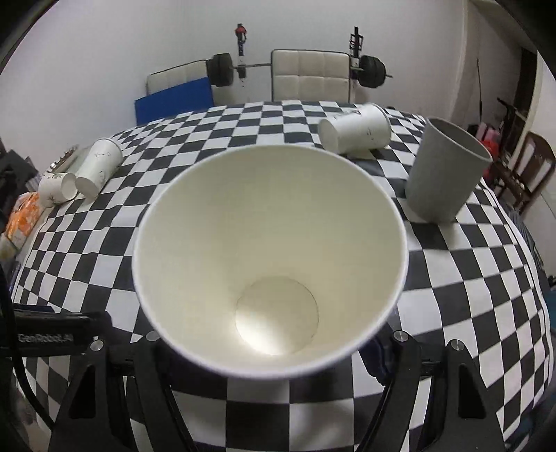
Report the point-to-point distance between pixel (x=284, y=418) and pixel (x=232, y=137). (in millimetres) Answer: approx. 371 millimeters
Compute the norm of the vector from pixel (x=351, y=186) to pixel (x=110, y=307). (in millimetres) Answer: approx. 223 millimeters
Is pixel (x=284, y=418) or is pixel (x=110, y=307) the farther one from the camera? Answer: pixel (x=110, y=307)
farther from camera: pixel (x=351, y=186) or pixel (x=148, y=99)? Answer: pixel (x=148, y=99)
